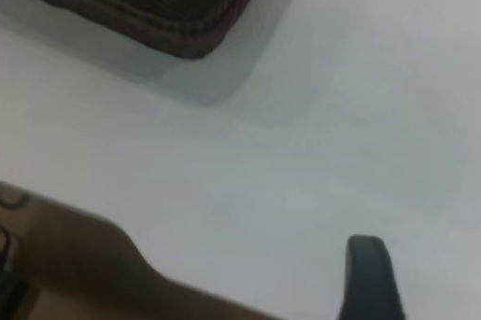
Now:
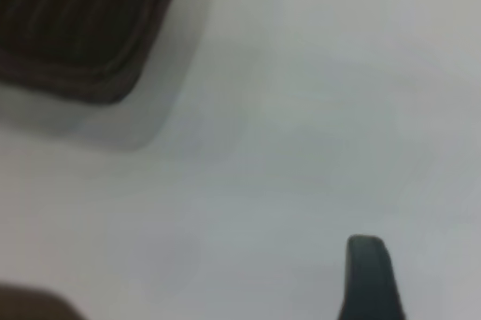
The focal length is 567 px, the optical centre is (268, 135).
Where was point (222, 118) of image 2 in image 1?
[298, 89]
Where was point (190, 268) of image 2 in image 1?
[245, 228]
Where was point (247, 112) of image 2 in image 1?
[323, 88]
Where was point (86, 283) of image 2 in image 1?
[147, 224]
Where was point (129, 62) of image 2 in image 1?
[221, 21]
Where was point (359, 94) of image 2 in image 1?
[439, 87]
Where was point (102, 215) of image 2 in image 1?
[171, 163]
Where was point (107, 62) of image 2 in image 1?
[201, 18]
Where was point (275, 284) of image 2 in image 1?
[324, 259]
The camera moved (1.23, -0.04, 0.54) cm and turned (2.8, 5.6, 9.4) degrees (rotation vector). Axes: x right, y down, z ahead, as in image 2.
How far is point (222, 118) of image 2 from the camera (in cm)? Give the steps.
Match in image 1: (298, 89)
Lens distortion: small
With the camera's turn undone = (298, 89) rotated by (-2.8, -5.6, -9.4) degrees = (237, 117)
Disparity in x = 237 − 222 = 15 px
Pixels from centre = 237 − 268 = -31 px
Depth = (focal length × move right − pixels from centre × move ahead) / disparity = (567 × 1.23 − (-31) × 0.54) / 15 = (697.41 − (-16.74)) / 15 = 714.15 / 15 = 47.6 cm
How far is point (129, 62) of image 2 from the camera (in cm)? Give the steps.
Match in image 1: (221, 21)
Lens distortion: small
With the camera's turn undone = (221, 21) rotated by (-2.8, -5.6, -9.4) degrees = (149, 62)
Disparity in x = 149 − 129 = 20 px
Pixels from centre = 149 − 268 = -119 px
Depth = (focal length × move right − pixels from centre × move ahead) / disparity = (567 × 1.23 − (-119) × 0.54) / 20 = (697.41 − (-64.26)) / 20 = 761.67 / 20 = 38.1 cm
